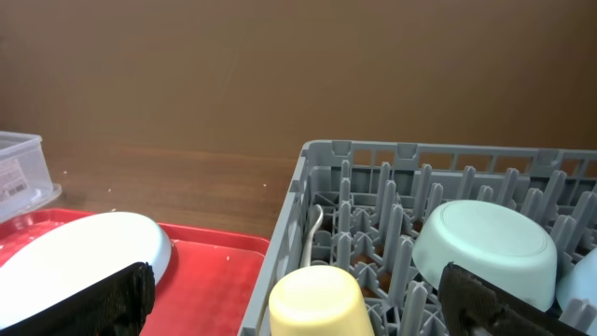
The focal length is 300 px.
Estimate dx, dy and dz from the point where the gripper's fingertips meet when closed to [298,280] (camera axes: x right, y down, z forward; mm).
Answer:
(2, 39, 101)

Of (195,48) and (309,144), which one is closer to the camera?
(309,144)

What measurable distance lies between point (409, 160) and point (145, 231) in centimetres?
37.0

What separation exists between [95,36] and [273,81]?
400 millimetres

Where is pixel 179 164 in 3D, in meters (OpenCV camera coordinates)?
(-0.244, -0.005, 0.634)

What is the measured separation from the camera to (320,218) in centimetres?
38.4

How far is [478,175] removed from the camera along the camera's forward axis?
427 millimetres

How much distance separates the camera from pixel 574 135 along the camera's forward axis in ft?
1.701

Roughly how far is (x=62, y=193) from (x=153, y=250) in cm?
32.1

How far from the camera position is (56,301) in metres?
0.280

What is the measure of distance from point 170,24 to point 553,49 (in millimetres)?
673

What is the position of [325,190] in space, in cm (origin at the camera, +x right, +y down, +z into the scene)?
(4.6, 3.7, 47.0)

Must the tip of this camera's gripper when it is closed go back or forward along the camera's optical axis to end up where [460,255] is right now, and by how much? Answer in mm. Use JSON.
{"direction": "forward", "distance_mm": 152}

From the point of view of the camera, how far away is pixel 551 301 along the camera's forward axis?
250mm

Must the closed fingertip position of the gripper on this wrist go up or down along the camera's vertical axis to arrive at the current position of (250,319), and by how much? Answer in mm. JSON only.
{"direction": "down", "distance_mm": 57}

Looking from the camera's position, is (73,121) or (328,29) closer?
(328,29)

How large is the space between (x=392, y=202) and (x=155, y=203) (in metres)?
0.368

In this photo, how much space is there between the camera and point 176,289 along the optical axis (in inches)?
12.78

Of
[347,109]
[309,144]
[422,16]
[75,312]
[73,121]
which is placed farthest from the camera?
[73,121]

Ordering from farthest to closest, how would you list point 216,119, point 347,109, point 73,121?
point 73,121
point 216,119
point 347,109

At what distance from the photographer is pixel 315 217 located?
39.6cm

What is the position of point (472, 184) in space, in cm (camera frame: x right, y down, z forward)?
(23.0, 2.3, 39.2)

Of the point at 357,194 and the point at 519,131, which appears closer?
the point at 357,194

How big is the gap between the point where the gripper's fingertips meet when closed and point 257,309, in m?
0.110

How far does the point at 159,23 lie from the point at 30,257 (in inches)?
18.35

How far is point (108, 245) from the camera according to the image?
0.347 metres

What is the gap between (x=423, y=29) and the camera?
19.84 inches
